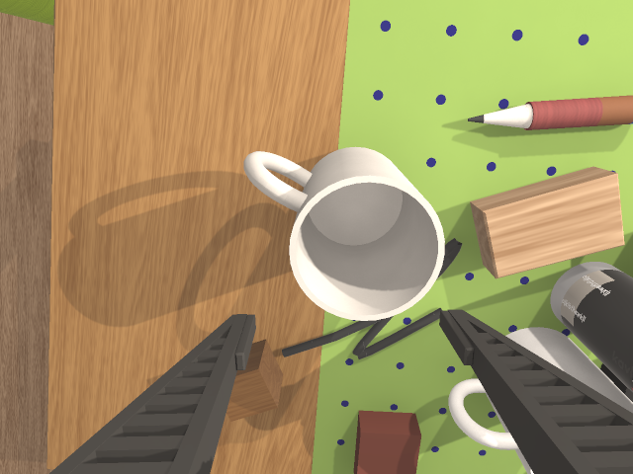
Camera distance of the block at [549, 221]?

It's about 26.8 cm away.

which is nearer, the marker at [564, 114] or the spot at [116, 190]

Should be the marker at [564, 114].

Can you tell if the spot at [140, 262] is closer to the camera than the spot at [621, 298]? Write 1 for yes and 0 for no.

0

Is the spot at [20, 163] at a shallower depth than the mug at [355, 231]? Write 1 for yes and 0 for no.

0

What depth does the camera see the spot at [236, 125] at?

Somewhere near 28.2 cm.

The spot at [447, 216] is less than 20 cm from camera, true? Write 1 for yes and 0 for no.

0

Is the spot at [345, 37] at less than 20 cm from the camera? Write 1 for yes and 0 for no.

0

